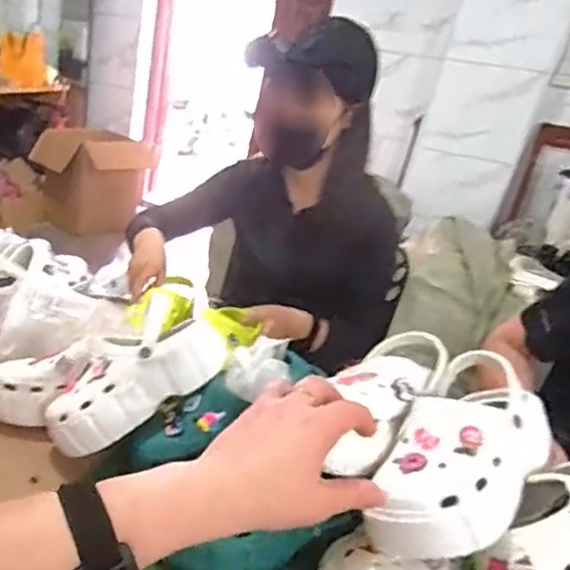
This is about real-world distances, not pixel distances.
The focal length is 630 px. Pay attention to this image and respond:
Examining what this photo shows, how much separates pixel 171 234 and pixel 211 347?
69.4cm

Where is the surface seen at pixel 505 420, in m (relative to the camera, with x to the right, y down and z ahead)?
(0.212, 0.144, 0.695)

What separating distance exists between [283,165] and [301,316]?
347mm

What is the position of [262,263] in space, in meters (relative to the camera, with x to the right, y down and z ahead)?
(-0.064, -0.040, 1.422)

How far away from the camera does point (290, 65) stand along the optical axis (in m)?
1.350

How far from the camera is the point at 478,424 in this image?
2.216ft

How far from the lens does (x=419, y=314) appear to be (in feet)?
8.596

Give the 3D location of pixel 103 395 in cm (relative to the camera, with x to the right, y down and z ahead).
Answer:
(-22.9, 13.9, 75.1)

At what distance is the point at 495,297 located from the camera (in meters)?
2.610

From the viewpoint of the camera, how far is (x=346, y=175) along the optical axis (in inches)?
54.21

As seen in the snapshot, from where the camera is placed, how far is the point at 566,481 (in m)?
0.676

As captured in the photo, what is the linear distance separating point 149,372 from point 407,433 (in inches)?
11.78

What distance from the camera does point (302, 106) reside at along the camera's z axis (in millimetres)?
1359

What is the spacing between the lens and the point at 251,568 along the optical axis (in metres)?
0.657

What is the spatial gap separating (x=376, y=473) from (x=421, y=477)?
0.142 feet

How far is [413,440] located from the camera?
67.9 cm

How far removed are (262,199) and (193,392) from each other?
715 mm
